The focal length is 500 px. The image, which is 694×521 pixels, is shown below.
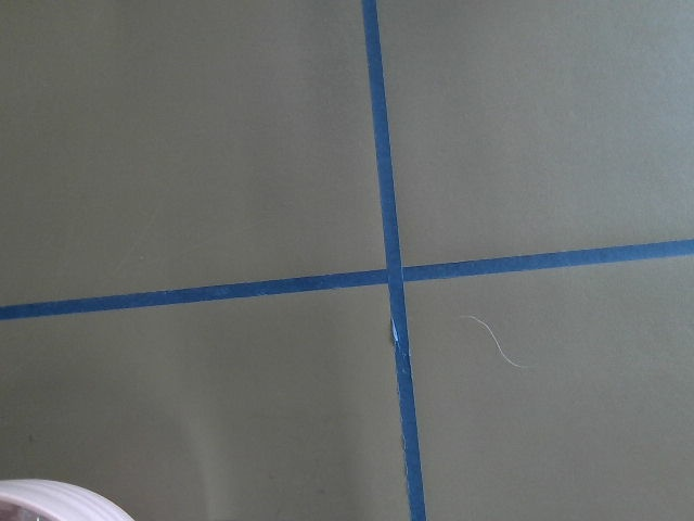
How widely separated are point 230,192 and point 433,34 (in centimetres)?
18.1

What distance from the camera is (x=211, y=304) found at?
0.350m

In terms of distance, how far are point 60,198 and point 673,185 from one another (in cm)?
42.7

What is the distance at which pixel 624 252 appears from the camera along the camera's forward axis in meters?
0.333

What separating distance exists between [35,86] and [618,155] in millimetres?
419

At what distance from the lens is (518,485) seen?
0.327 metres

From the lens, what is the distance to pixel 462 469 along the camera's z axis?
13.00 inches

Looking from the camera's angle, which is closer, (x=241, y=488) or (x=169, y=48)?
(x=241, y=488)

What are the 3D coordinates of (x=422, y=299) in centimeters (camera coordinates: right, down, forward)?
(5.0, 2.7, 34.0)

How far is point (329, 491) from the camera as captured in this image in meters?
0.335

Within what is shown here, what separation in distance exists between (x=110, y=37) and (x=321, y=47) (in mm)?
157

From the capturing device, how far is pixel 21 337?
0.358 m

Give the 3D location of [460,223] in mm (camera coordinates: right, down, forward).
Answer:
(76, -24, 342)

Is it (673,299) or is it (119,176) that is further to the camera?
(119,176)

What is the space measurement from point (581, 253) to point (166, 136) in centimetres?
30.0

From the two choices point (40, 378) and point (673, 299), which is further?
point (40, 378)

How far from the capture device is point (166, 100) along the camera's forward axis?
362 mm

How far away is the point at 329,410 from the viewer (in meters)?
0.339

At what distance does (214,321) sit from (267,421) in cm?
7.7

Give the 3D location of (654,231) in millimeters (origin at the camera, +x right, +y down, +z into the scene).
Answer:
(203, -18, 333)

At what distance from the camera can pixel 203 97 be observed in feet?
1.181
